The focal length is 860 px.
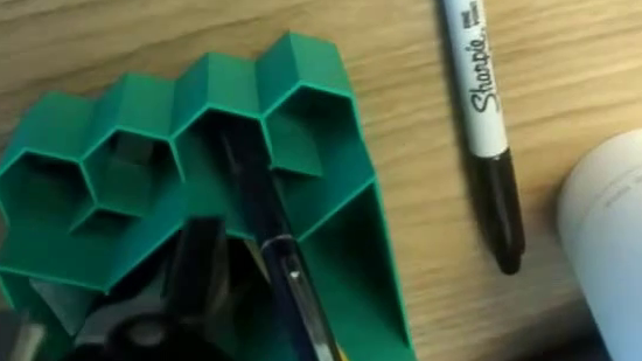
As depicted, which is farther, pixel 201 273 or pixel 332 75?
pixel 332 75

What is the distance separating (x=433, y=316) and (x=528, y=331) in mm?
37

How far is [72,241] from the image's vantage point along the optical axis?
234 mm

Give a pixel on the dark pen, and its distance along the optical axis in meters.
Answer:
[280, 249], 0.213 meters

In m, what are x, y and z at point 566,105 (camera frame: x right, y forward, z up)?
(0.080, 0.279, 0.024)

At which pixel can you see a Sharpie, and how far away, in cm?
(472, 51), 25.7 cm

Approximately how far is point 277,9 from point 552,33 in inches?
3.41

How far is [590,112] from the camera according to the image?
0.921ft

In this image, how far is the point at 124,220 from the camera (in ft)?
0.81

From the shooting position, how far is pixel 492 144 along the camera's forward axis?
271 mm

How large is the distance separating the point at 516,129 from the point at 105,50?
133 mm

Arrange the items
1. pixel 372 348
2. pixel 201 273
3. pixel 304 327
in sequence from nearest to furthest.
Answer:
pixel 201 273 < pixel 304 327 < pixel 372 348

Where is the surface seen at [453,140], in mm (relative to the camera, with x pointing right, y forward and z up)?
(43, 281, 13)

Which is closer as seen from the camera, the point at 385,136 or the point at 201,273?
the point at 201,273

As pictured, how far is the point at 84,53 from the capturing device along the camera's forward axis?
25.7cm

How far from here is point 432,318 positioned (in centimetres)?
31.4

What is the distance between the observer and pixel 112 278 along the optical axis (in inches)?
8.94

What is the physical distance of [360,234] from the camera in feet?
0.83
